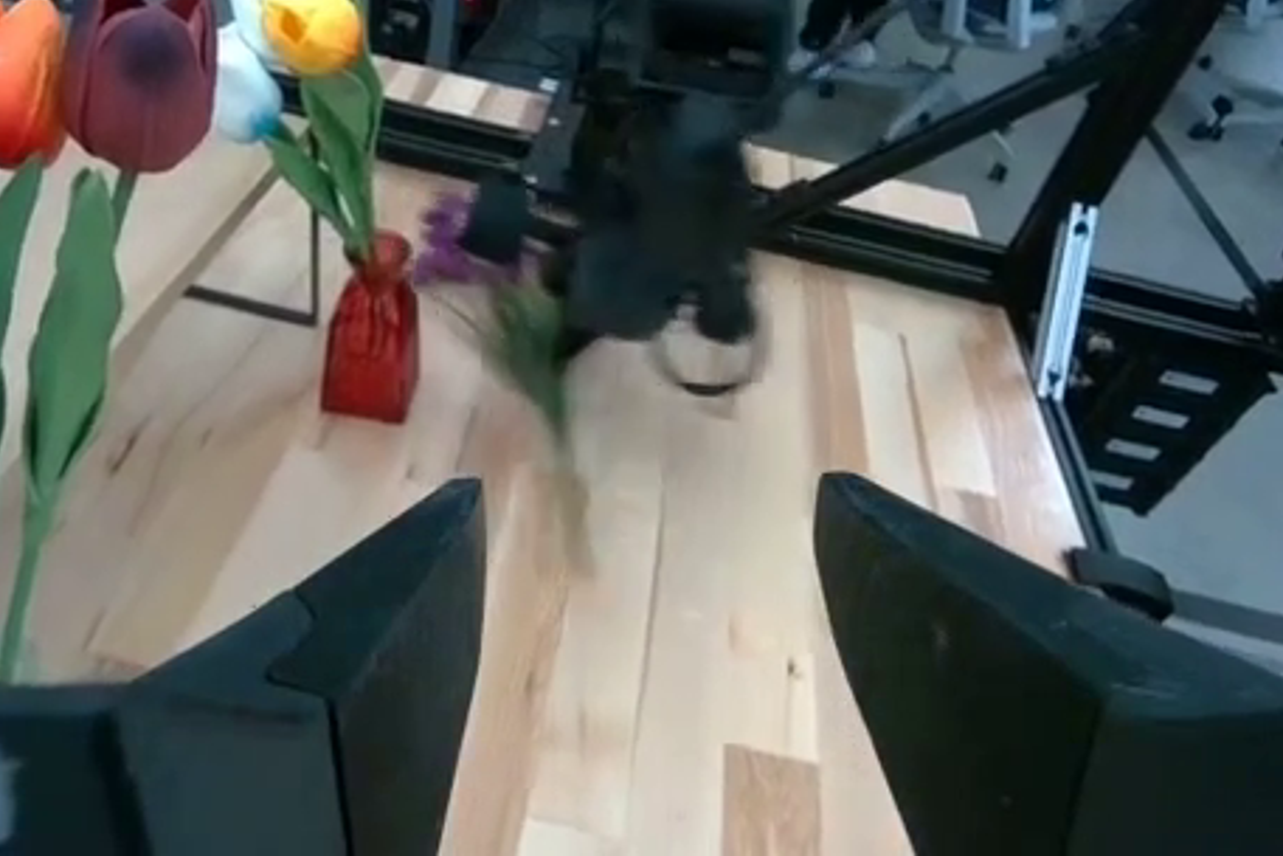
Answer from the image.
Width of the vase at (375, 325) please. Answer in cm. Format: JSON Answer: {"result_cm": 5.1}
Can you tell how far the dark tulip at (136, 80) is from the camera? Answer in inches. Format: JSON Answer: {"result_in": 8.5}
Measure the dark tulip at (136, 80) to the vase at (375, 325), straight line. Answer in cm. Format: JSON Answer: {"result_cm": 31.0}
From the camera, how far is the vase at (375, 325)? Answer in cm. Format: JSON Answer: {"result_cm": 52.2}
